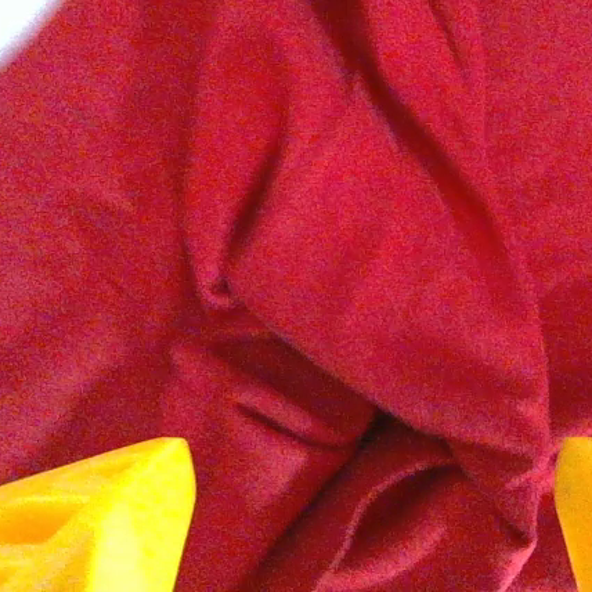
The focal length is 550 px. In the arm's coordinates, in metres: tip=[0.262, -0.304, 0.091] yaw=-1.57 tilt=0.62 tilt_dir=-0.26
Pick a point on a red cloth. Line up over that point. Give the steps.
Red cloth: pixel (372, 212)
Going straight down, the gripper lands at: (337, 423)
Offset right in the picture ≈ 0.009 m
Offset up in the picture ≈ 0.056 m
Picture right, in the arm's axes = (cos(yaw), sin(yaw)) = (cos(-1.57), sin(-1.57)) = (0.001, -1.000)
Picture up, in the arm's axes = (-sin(yaw), cos(yaw)) = (1.000, 0.001)
Move = offset right × picture right + offset up × picture up = 0.009 × (0.001, -1.000) + 0.056 × (1.000, 0.001) = (0.056, -0.009) m
Goal = tip + move = (0.262, -0.304) + (0.056, -0.009) = (0.318, -0.313) m
Distance to move = √(0.056² + (-0.009)²) = 0.057 m
Lined up before moving (within 0.02 m)? 0.057 ≥ 0.02, so no
